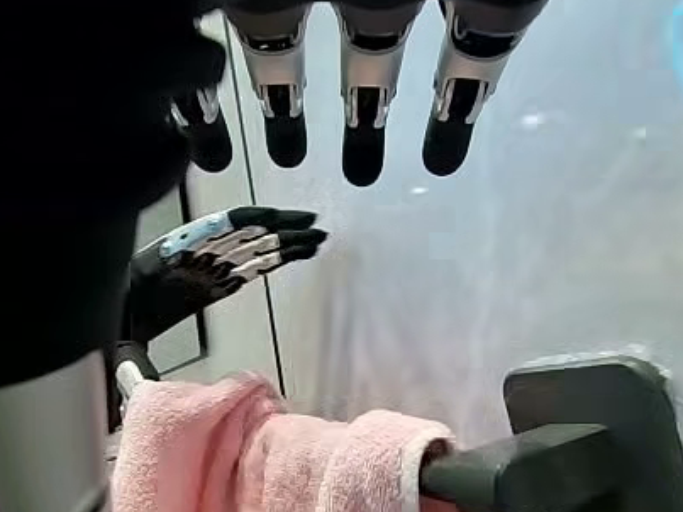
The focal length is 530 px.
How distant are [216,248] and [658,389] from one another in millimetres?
248

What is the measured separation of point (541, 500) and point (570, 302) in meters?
0.089

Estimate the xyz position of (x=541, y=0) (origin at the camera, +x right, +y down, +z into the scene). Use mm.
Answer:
(37, -48, 105)

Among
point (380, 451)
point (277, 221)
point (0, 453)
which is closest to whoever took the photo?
point (0, 453)

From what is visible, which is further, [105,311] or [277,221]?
[277,221]

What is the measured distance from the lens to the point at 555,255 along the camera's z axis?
0.222 meters

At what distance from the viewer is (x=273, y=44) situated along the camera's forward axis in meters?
0.138

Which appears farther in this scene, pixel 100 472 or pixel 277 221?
pixel 277 221

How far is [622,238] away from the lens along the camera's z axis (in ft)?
0.658

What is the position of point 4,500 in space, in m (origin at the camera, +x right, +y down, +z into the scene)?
(-0.043, 0.031, 0.066)

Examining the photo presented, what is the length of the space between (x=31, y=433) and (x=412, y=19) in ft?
0.373

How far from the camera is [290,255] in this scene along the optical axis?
0.365 meters

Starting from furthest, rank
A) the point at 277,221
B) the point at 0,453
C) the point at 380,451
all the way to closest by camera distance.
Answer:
1. the point at 277,221
2. the point at 380,451
3. the point at 0,453

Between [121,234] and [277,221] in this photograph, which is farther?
[277,221]

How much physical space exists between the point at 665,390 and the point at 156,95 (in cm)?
18.4

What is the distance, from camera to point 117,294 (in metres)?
0.068

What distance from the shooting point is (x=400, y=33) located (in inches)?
5.42

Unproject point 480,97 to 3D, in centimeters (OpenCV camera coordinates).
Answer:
(3.9, -4.4, 15.4)

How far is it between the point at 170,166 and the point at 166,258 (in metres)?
0.275

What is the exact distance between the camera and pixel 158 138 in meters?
0.061

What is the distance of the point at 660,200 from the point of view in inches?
7.55

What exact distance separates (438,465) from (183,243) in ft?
0.715

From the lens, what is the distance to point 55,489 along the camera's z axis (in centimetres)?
6.9
